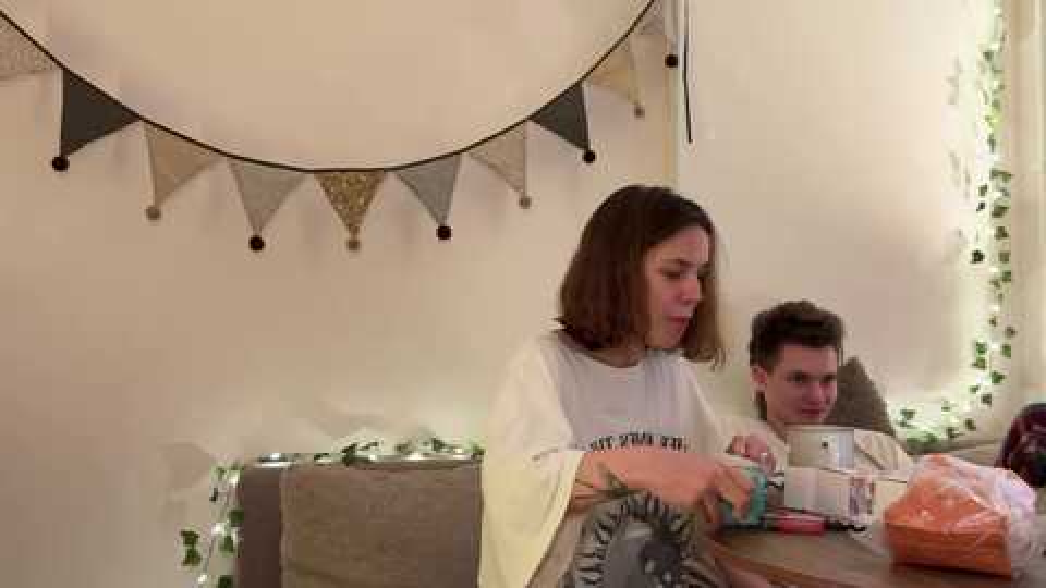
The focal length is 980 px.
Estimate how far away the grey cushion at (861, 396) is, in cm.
245.5
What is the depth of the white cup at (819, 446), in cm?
124.4
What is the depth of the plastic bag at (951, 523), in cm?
96.0
